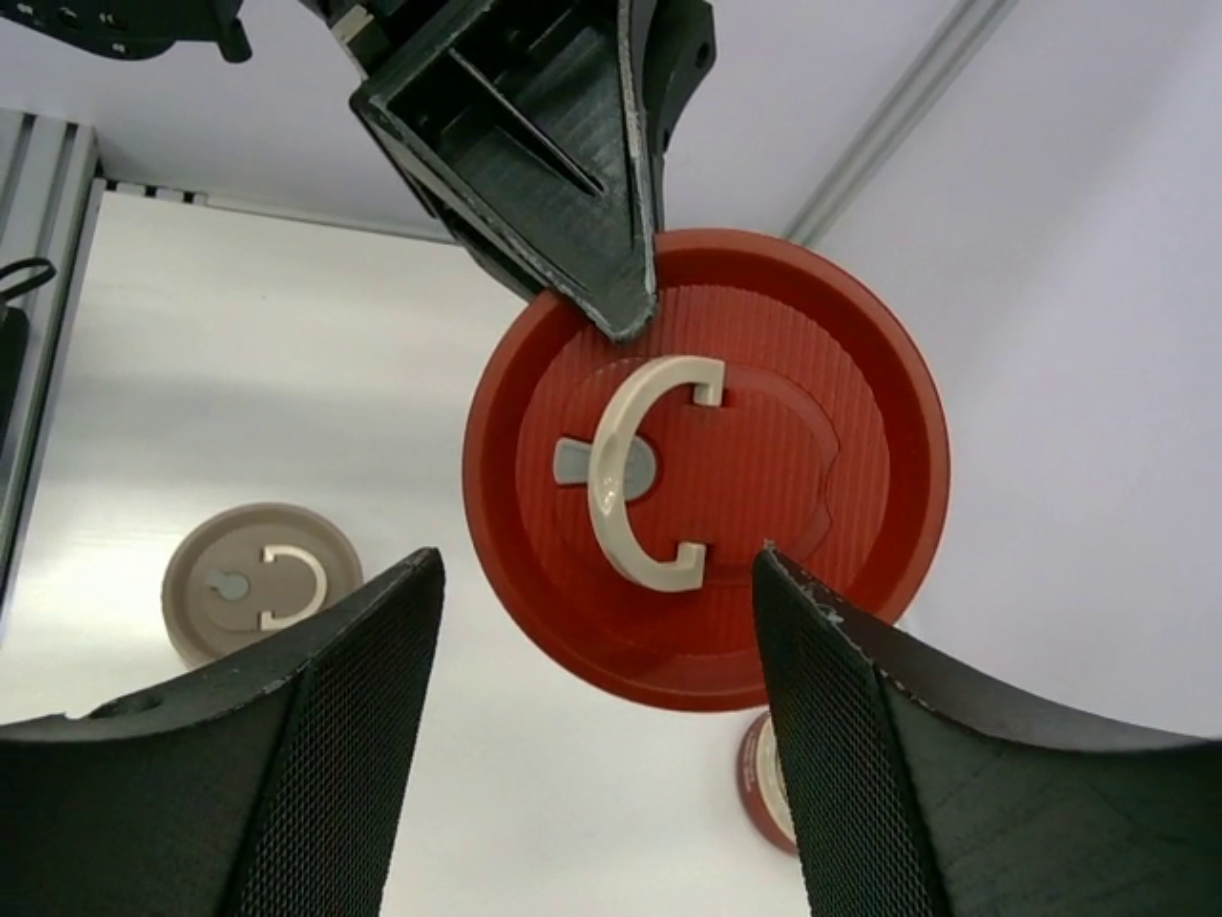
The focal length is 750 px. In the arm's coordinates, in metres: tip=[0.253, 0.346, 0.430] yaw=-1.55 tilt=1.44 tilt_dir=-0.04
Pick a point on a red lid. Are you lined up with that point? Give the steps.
Red lid: pixel (821, 453)
Spot straight below the gripper: (530, 626)
Gap right in the image ≈ 0.057 m
Gap up in the image ≈ 0.037 m
Image right, in the arm's axes = (cos(yaw), sin(yaw)) = (cos(-1.55), sin(-1.55)) = (0.021, -1.000)
Image up, in the arm's axes = (-sin(yaw), cos(yaw)) = (1.000, 0.021)
Move = gap right × image right + gap up × image up = 0.057 × (0.021, -1.000) + 0.037 × (1.000, 0.021) = (0.038, -0.056) m
Goal = tip + move = (0.253, 0.346) + (0.038, -0.056) = (0.291, 0.290) m
Distance to move = √(0.038² + (-0.056)²) = 0.068 m
Lined up (within 0.02 m)? 0.068 ≥ 0.02, so no
